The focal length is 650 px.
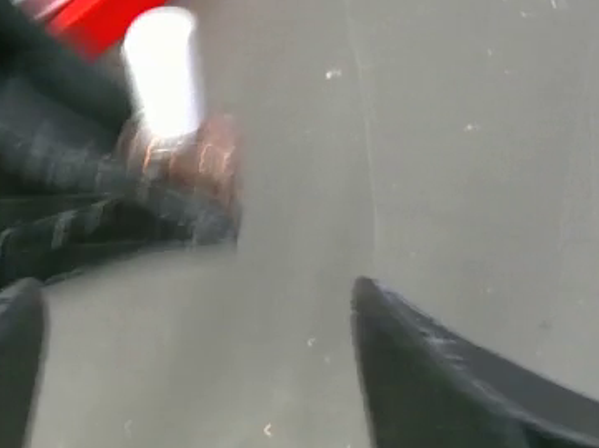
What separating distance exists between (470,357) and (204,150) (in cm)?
10.6

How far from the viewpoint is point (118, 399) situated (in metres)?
0.459

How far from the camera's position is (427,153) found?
19.60 inches

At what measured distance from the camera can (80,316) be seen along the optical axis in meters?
0.479

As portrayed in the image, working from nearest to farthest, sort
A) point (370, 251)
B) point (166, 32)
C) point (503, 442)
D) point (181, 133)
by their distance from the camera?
point (503, 442) < point (166, 32) < point (181, 133) < point (370, 251)

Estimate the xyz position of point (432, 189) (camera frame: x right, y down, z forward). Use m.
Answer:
(0.095, -0.025, 0.489)

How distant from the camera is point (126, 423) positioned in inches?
17.87

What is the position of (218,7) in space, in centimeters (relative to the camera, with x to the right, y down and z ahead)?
(-7.0, -18.7, 55.1)

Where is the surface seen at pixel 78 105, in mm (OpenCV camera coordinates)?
(-63, -34, 180)

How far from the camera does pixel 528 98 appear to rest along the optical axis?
50.5 cm

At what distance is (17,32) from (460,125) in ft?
1.286

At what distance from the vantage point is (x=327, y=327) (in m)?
0.465

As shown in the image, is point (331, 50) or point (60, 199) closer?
point (60, 199)

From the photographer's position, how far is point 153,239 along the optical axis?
18.3cm

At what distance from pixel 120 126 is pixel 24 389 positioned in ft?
0.285

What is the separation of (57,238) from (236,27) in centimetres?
40.8

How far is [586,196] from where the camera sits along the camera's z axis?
0.480 m

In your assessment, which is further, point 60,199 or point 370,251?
point 370,251

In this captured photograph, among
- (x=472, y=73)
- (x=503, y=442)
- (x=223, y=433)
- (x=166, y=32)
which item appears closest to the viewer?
(x=503, y=442)

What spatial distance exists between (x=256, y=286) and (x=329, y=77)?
0.178 metres

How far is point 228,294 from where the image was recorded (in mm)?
477

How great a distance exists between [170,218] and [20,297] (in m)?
0.058

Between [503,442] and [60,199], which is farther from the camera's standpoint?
[60,199]
